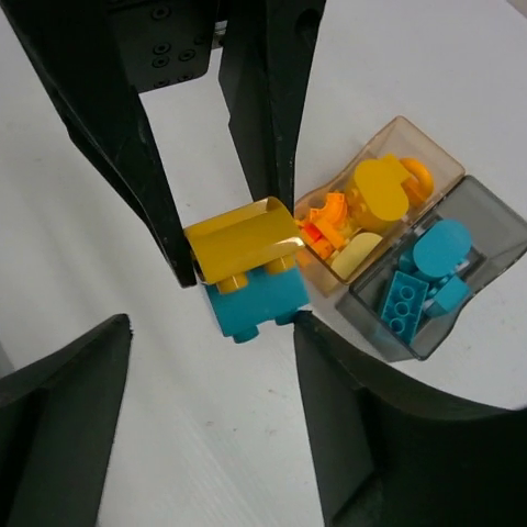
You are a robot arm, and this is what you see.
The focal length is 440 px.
To get to the teal brick near 258,302, does the amber bin near 405,141 need to travel up or down in the frame? Down.
Would the gripper be described as being to the right of the grey bin near 516,231? No.
which way do i move the gripper sideways to line up with the amber bin near 405,141? Right.
